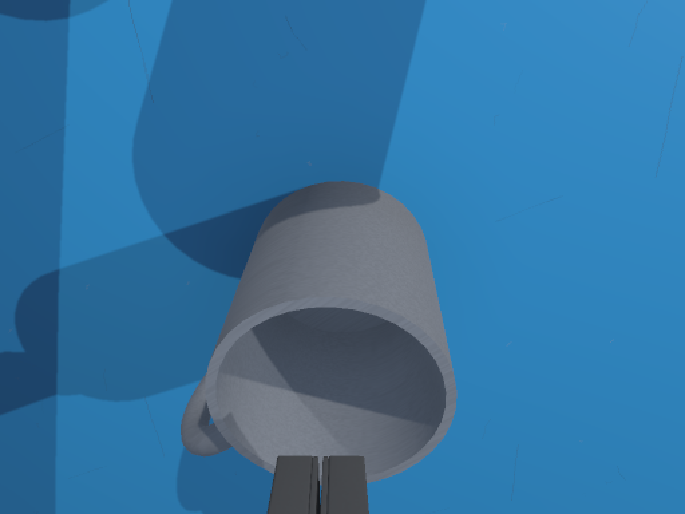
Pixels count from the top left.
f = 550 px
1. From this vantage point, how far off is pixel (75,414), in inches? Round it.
About 11in.
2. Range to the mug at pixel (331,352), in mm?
It's roughly 224mm from the lens.
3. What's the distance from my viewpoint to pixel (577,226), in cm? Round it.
I'd say 21cm.
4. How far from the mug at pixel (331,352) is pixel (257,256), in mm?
That's roughly 64mm.
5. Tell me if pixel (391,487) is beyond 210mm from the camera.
Yes.
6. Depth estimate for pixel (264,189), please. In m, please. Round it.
Pixel (264,189) sits about 0.21m away.
